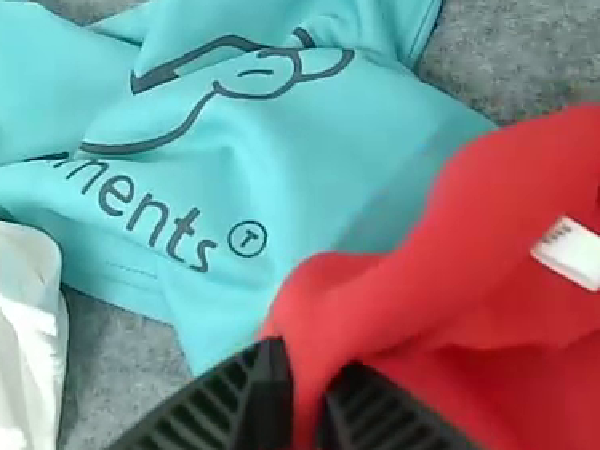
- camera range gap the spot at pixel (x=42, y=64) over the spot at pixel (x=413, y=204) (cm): 6.4
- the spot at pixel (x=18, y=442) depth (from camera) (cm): 23.1
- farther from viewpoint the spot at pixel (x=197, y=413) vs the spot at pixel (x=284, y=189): spot at pixel (x=284, y=189)
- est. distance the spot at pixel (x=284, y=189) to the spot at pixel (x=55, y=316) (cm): 8.5
